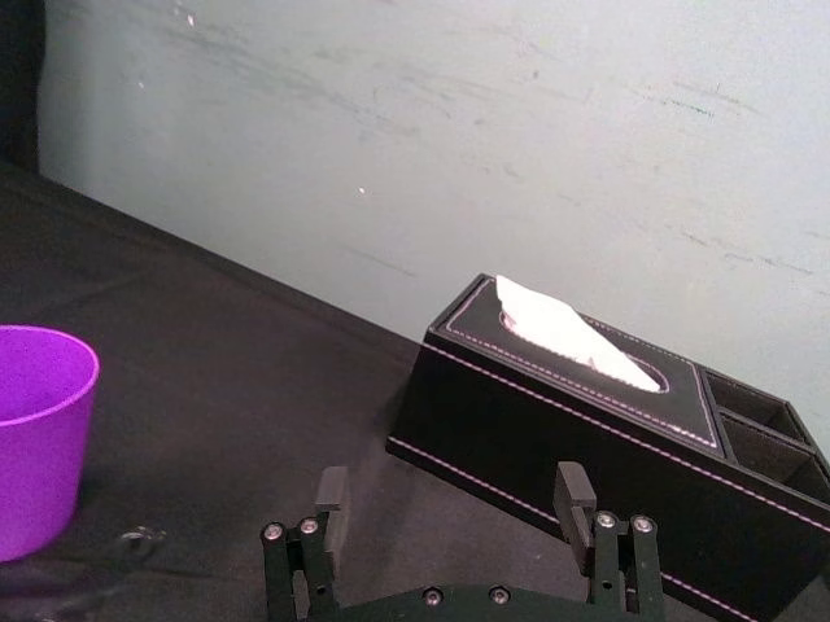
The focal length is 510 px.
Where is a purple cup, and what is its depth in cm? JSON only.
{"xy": [39, 434], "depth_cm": 18.1}
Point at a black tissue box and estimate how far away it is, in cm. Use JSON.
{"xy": [584, 415], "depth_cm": 27.6}
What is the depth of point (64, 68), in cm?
82.0
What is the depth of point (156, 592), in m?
0.216
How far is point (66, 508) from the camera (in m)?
0.219
